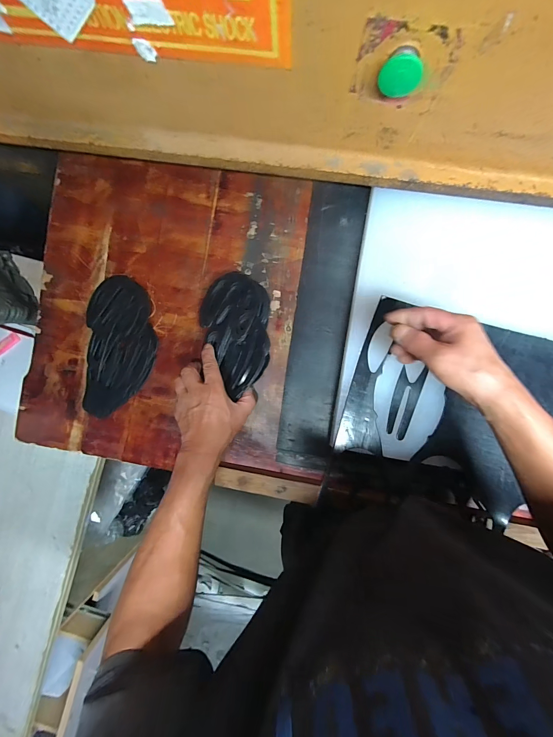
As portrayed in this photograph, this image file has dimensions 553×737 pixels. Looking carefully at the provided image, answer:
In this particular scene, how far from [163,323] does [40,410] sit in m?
0.268

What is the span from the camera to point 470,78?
0.297 m

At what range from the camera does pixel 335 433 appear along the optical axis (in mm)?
476

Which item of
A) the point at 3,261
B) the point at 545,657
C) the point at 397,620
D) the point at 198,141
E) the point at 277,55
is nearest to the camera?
the point at 545,657

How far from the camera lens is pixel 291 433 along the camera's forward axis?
509mm

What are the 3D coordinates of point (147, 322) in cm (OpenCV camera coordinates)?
(-21.8, -7.8, 51.6)

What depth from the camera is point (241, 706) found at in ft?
0.723

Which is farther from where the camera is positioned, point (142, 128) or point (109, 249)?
point (109, 249)

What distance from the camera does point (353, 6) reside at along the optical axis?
254mm

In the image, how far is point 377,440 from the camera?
466 mm

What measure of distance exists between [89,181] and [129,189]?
0.249 feet

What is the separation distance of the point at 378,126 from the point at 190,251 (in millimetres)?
322

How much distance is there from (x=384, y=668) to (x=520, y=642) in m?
0.088

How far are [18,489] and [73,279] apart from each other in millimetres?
503

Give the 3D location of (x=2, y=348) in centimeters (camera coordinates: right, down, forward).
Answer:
(-59.7, -4.3, 66.5)

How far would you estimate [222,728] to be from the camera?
211 mm

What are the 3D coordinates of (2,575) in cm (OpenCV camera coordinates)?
(-61.3, 46.3, 68.4)

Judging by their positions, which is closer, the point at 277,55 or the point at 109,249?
the point at 277,55

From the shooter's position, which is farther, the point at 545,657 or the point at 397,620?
the point at 397,620

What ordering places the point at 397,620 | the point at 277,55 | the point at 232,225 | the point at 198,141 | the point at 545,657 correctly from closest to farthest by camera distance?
the point at 545,657 < the point at 397,620 < the point at 277,55 < the point at 198,141 < the point at 232,225

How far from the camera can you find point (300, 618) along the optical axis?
26.8 centimetres

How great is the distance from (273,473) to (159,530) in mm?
197

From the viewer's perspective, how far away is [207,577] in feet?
4.070
